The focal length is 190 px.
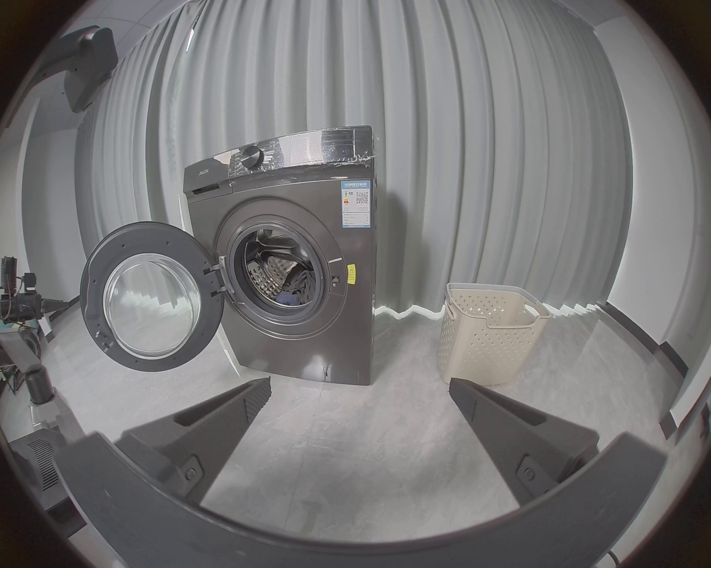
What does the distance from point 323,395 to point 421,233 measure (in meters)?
0.920

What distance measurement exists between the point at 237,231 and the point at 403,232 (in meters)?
0.766

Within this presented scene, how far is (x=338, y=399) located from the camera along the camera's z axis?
0.652 metres

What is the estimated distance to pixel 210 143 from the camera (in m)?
0.834

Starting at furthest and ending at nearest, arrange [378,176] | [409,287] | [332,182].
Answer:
[409,287], [378,176], [332,182]

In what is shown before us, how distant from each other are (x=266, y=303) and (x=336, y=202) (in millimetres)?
447

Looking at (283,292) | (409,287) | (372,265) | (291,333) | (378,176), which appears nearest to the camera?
(372,265)

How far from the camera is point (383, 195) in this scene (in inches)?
36.66

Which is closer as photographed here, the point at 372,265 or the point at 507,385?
the point at 372,265

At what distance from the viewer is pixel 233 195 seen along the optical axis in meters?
0.441

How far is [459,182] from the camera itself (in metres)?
0.830

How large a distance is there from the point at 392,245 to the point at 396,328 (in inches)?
18.07

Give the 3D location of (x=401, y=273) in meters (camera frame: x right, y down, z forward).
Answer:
(0.256, -0.056, 1.068)

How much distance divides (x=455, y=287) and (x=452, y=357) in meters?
0.286

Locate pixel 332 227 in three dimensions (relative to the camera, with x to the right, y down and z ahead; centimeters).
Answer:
(-5.6, -13.7, 45.5)

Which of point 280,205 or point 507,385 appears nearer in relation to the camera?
point 280,205

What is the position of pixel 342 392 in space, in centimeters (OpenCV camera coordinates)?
(-5.1, 42.3, 68.2)

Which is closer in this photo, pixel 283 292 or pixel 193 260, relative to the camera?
pixel 193 260

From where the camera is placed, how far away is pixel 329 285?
1.737 feet

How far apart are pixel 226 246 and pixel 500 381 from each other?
1.127 metres

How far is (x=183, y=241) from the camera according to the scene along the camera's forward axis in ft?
1.379

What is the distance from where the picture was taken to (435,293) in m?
1.115

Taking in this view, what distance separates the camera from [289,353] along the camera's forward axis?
2.177 feet
